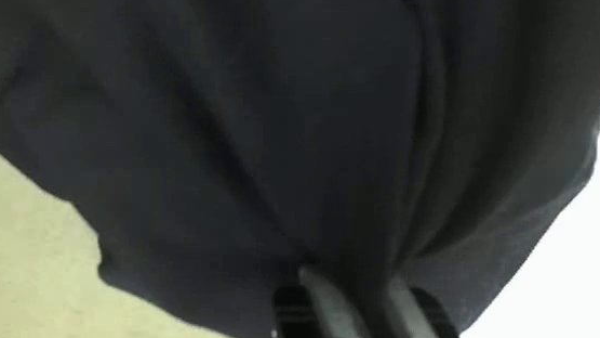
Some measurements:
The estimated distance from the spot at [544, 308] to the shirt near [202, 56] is 45 cm.
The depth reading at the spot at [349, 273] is 16 cm.
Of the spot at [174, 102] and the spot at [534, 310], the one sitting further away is the spot at [534, 310].
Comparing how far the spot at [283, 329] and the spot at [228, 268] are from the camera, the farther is the spot at [228, 268].
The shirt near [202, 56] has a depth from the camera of 15 cm.
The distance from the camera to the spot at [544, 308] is 54 cm.
